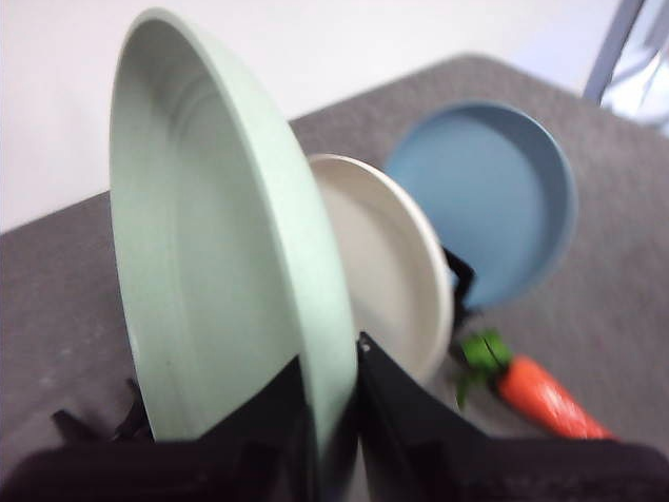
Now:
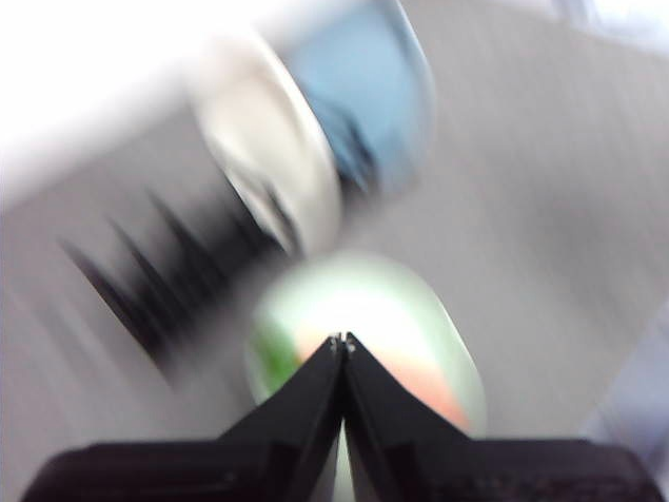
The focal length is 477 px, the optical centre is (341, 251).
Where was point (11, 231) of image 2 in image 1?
out of view
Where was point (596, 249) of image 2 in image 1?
out of view
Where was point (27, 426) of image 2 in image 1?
out of view
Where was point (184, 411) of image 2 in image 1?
out of view
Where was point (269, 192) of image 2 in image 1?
hidden
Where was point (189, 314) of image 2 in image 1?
hidden
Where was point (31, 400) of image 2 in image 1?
out of view
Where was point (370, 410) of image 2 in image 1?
on the gripper
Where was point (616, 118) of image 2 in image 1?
out of view
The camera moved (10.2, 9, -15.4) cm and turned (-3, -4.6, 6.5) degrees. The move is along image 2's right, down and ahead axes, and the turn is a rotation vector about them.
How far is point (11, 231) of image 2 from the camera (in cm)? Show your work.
Same point in image 1: out of view, so can't triangulate
Depth by eye ~ 69.4 cm
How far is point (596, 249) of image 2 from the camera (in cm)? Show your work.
Same point in image 1: out of view, so can't triangulate
Depth by eye ~ 56.6 cm
